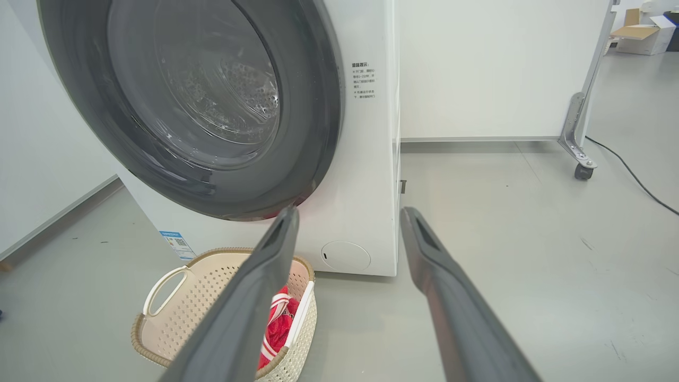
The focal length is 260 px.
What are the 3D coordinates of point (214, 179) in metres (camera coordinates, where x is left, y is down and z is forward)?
(0.201, -0.018, 0.432)

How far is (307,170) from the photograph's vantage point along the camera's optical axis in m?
0.362

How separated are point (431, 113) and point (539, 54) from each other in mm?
322

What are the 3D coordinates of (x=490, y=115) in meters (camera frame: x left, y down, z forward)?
(-0.502, -0.243, 0.831)

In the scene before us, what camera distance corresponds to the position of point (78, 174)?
912 mm

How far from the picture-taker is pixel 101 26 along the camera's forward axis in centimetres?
34.5

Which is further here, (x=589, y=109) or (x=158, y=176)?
(x=589, y=109)

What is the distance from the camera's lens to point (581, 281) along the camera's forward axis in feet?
1.640

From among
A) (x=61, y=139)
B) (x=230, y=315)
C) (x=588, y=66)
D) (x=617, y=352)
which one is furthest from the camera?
(x=61, y=139)

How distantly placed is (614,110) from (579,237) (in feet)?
3.099

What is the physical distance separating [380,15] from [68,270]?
3.353 feet

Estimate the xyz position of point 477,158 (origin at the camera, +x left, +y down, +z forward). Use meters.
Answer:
(-0.498, -0.110, 0.906)

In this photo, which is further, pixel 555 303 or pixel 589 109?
pixel 589 109

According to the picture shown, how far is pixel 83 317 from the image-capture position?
0.587 meters

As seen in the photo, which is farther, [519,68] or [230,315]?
[519,68]

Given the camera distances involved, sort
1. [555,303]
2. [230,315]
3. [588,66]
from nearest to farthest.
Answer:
[230,315], [555,303], [588,66]

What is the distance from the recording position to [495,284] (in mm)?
524

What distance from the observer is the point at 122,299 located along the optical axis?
2.029 feet

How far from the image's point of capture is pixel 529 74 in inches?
28.66

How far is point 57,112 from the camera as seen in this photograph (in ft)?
2.743

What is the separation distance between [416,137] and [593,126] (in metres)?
0.747

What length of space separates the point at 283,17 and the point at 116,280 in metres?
0.780

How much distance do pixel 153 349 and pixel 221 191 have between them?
261 millimetres
